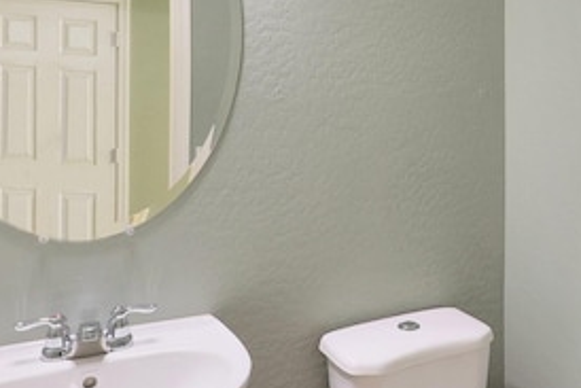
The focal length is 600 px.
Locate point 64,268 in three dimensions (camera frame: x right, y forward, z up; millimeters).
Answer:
(-426, 1369, -138)

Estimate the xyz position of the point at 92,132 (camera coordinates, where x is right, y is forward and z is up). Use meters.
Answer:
(-0.39, 1.38, 0.14)

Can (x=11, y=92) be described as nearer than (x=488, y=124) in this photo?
Yes

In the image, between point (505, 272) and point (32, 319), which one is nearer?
point (32, 319)

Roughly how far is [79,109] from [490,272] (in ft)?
3.72

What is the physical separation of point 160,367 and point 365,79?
783 mm

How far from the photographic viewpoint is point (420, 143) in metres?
1.58

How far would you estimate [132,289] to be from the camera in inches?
55.2

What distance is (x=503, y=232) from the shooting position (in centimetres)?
169

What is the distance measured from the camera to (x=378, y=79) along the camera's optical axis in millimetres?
1518

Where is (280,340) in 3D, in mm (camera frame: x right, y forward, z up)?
(-4, 1516, -342)

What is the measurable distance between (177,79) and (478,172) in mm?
838

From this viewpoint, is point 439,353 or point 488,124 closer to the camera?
point 439,353

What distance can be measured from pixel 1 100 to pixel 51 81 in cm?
9

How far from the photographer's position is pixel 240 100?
143 cm

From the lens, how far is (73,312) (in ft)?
4.53

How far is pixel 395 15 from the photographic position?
1512 millimetres

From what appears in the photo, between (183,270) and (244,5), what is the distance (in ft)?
1.99

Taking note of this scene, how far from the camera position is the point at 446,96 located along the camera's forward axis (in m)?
1.58

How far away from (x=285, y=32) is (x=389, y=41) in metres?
0.28

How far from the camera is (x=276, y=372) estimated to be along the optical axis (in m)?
1.52
